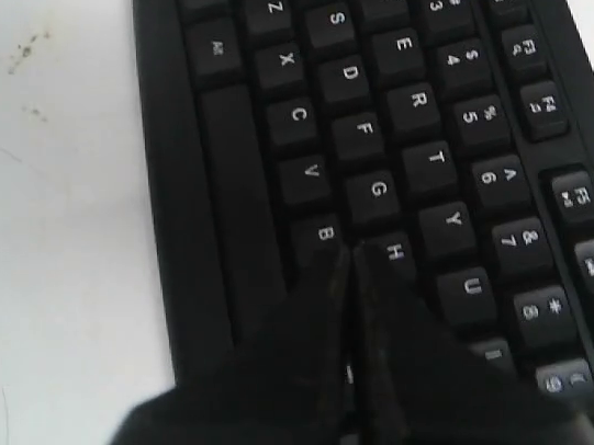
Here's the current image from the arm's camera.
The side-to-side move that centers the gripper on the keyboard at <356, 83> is 3 millimeters right.
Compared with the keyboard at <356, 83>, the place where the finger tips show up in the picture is lower.
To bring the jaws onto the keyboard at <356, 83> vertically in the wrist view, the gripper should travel 36 millimeters up.
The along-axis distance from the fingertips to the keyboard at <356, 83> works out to 68 millimeters.
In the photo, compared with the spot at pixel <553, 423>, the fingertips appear higher.
